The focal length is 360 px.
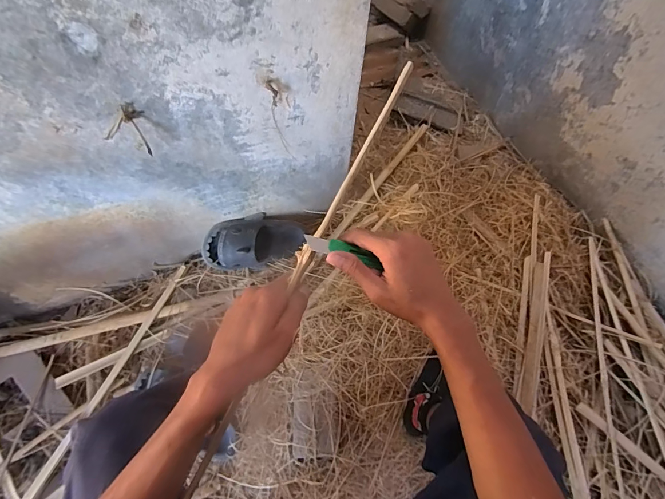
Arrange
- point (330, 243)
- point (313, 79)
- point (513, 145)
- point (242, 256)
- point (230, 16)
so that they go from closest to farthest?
point (330, 243) → point (230, 16) → point (313, 79) → point (242, 256) → point (513, 145)

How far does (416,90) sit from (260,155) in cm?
79.8

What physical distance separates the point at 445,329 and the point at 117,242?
0.803 meters

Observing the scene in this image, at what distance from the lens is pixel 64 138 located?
1.936ft

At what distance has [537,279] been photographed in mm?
948

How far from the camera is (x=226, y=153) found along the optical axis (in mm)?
749

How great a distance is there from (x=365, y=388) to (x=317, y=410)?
0.405 feet

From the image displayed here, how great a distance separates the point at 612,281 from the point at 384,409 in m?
0.703

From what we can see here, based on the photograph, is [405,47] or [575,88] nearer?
[575,88]

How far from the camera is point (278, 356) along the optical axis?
0.354 meters

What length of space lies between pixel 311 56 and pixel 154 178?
39.0 centimetres

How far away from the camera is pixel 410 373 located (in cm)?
91.0

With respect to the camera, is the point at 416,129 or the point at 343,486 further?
the point at 416,129

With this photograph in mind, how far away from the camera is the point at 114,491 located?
1.111ft

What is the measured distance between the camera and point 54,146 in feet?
1.943

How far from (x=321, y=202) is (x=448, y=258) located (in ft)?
1.248

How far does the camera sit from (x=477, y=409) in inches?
14.28

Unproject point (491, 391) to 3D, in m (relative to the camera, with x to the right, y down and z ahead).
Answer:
(0.161, 0.144, 0.369)

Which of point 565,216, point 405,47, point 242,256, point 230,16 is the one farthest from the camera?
point 405,47

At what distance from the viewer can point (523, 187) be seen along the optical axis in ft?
3.608

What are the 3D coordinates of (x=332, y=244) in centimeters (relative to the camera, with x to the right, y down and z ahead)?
(0.0, -0.5, 39.9)

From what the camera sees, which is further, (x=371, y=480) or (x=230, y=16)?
(x=371, y=480)

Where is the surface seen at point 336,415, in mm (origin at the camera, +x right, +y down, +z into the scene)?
(10, 377, 827)
